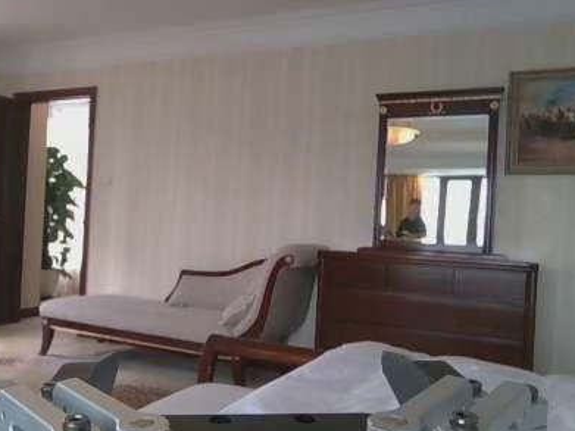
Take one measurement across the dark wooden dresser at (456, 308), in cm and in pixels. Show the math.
True span ≈ 111.1 cm
Edges: (319, 298), (535, 314)
Span in pixels = √((535 − 319)² + (314 − 298)²) = 217 px
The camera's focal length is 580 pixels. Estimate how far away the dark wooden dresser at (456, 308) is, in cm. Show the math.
Distance = focal length × true span ÷ span in pixels = 580 × 111.1 ÷ 217 = 296.9 cm
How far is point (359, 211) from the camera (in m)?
3.740
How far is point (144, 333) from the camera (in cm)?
357.3
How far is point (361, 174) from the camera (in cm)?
374.0
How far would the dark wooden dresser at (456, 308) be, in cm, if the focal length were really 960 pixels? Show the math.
Distance = focal length × true span ÷ span in pixels = 960 × 111.1 ÷ 217 = 491.5 cm
